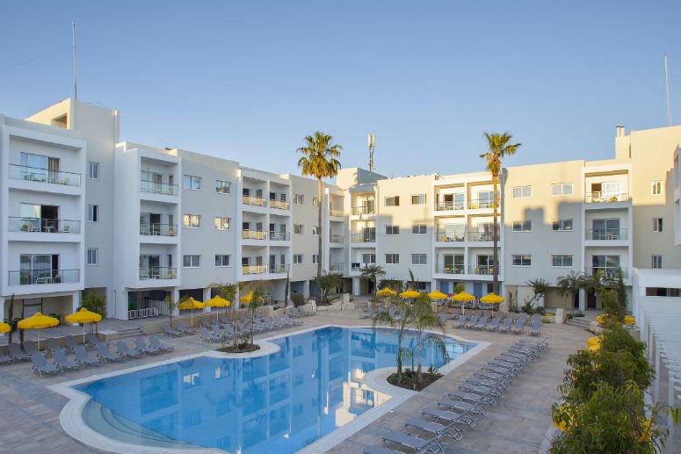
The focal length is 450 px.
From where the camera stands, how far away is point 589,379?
926cm

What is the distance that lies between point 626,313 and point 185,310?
29.8 m

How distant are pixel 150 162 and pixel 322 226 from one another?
1750 centimetres

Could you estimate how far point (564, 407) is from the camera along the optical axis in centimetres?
578

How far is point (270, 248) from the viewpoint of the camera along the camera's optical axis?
1442 inches

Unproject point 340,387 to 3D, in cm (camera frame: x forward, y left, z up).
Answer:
(1657, 1, -605)

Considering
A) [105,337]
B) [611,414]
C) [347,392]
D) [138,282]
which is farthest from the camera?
[138,282]

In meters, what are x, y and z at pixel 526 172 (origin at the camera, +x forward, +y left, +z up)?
(35.42, -14.22, 4.09)

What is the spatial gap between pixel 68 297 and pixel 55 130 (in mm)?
9476

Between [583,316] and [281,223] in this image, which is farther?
[281,223]

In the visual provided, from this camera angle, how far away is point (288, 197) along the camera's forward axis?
3787 cm

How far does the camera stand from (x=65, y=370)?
16.7 meters

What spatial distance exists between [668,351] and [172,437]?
1202 centimetres

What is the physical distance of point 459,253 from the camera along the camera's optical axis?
38.3 m

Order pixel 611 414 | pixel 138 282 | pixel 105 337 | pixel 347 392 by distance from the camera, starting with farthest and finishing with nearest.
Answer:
pixel 138 282 → pixel 105 337 → pixel 347 392 → pixel 611 414

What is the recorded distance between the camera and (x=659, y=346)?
33.2 feet

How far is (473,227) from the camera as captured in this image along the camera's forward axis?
37.8 metres

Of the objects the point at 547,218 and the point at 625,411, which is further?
the point at 547,218

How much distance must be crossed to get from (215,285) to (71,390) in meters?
15.7

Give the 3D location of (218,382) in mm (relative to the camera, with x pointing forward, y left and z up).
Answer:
(16857, 4720, -6018)

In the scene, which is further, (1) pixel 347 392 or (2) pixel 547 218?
(2) pixel 547 218

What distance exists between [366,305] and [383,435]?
891 inches

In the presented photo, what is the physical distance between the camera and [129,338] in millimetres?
22149
